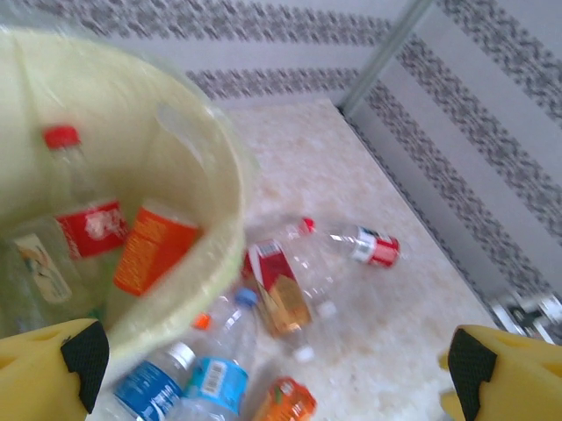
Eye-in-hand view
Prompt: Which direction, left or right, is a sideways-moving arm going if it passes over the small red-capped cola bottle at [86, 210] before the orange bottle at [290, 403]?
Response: Right

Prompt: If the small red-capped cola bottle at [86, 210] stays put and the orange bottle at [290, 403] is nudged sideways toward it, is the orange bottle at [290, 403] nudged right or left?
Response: Left

